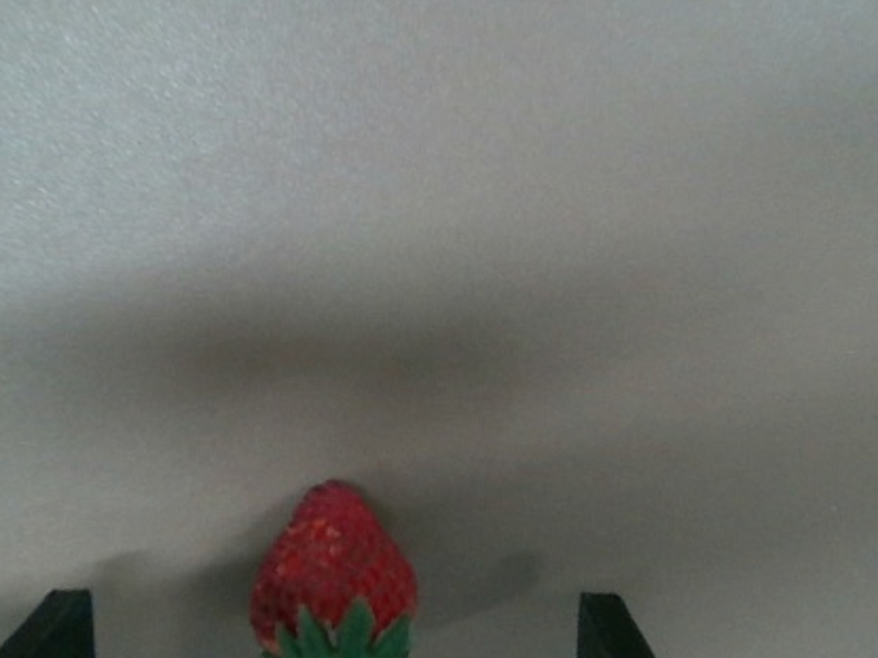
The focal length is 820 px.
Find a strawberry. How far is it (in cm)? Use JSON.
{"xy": [333, 597], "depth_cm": 14.5}
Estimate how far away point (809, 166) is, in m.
0.183
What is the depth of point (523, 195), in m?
0.171
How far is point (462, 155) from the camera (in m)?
0.168
